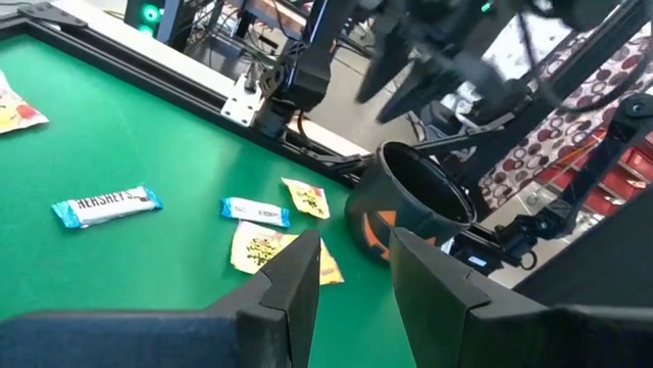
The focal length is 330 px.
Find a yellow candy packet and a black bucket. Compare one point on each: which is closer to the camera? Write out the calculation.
Yellow candy packet: at (309, 197), depth ~ 51.6 cm
Black bucket: at (406, 195), depth ~ 41.5 cm
Comparison: 41.5 < 51.6
Closer: black bucket
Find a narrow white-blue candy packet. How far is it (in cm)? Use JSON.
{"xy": [83, 213], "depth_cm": 31.2}
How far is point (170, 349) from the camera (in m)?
0.04
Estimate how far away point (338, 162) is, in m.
0.60
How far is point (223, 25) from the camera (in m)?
2.51
